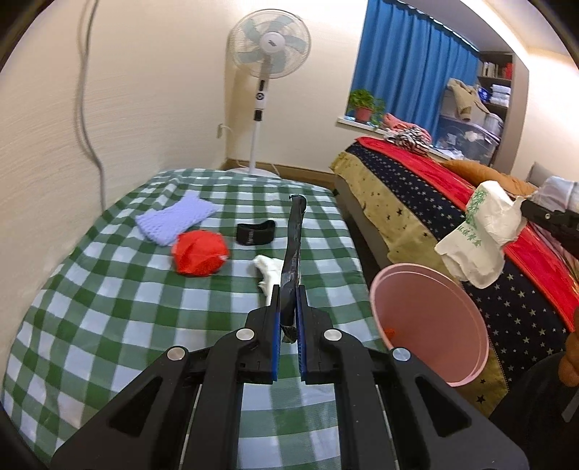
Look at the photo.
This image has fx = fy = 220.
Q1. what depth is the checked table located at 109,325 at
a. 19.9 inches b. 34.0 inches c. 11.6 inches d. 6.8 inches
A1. d.

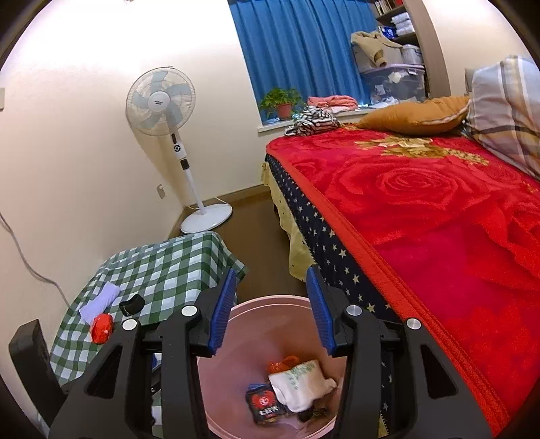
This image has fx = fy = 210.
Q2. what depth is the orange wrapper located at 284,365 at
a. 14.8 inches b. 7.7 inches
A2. a.

